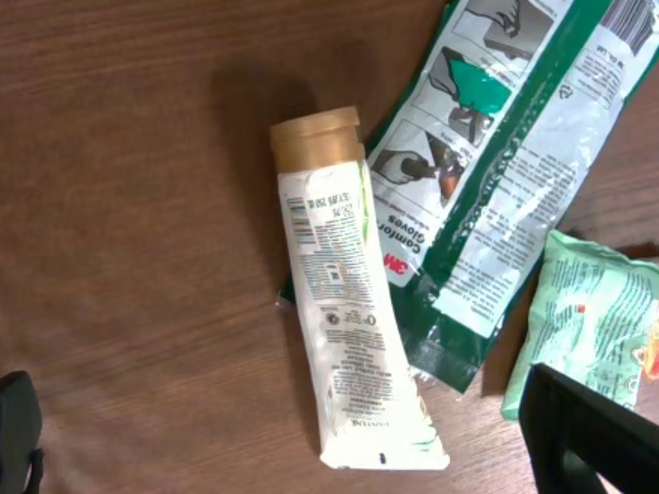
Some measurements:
Viewed from the camera, which direction does the gold cap seen at x=316, y=139 move if it trades places with the green packet seen at x=593, y=314: left or right?
right
In this frame rotated by 180 degrees, is the green packet seen at x=593, y=314 to the right or left of the gold cap seen at x=316, y=139?
left
